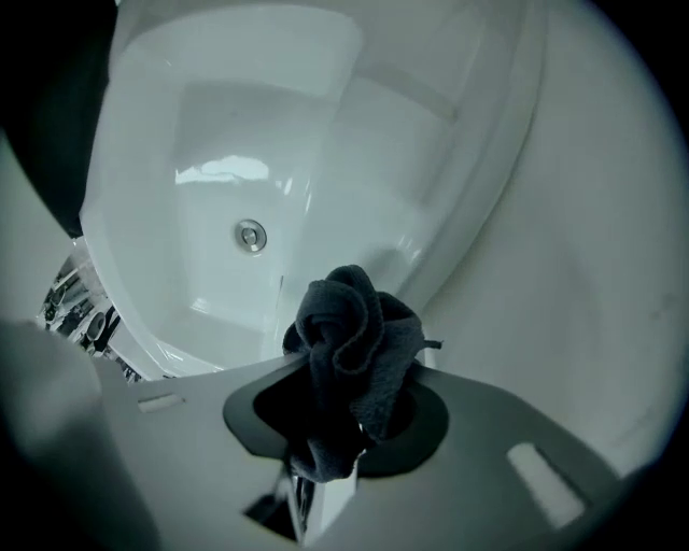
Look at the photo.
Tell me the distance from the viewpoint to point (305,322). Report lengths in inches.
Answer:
3.7 inches.
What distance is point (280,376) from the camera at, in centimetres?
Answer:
7.0 centimetres.
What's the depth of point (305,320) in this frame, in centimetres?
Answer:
9.4 centimetres.
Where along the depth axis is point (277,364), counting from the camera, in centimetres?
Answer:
8.2 centimetres.
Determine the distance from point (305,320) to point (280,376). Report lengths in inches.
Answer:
1.4 inches.
